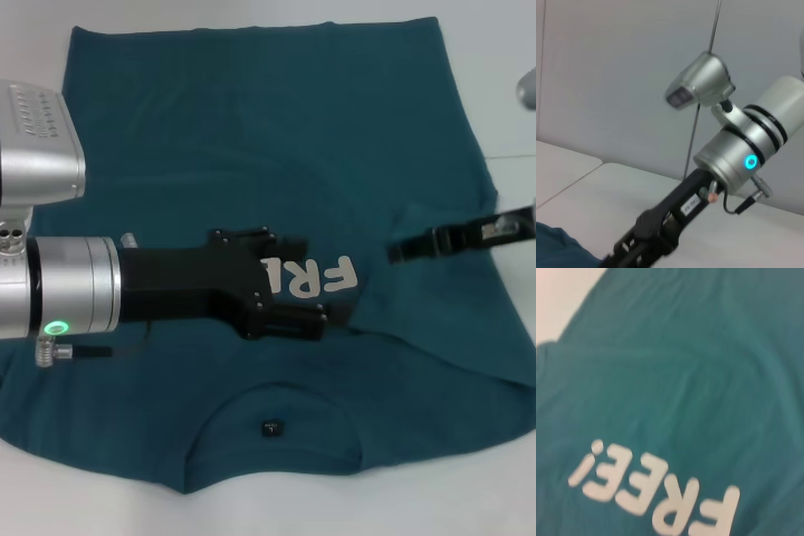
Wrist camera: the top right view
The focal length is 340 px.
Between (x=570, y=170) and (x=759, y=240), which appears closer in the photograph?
(x=759, y=240)

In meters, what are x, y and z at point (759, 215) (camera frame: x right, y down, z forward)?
(0.174, 0.160, 0.675)

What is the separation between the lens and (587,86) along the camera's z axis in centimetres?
79.2

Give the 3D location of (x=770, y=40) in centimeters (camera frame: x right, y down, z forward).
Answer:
(19.4, -18.2, 66.8)

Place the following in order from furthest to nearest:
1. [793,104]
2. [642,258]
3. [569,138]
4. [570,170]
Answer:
[569,138], [570,170], [793,104], [642,258]

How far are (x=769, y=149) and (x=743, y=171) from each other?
0.04 m

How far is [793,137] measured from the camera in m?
0.70

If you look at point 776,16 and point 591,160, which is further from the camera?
point 591,160

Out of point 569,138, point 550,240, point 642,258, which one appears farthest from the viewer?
point 569,138

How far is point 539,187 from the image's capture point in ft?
2.06

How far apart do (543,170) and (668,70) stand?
1.101 feet

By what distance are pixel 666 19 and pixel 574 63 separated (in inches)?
9.48

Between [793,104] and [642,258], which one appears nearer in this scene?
[642,258]

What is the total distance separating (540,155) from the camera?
77.3cm

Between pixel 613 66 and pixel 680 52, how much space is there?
15.7 centimetres

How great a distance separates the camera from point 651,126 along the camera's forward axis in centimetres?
77.4

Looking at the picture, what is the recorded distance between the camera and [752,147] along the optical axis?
0.40 m

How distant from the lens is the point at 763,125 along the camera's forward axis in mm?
404

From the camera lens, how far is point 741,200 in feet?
2.37

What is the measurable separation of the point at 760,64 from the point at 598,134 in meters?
0.40

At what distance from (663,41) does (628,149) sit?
0.26m

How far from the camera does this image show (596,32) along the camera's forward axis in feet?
2.48

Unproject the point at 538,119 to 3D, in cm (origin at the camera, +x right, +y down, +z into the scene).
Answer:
(-32.9, -3.6, 84.9)
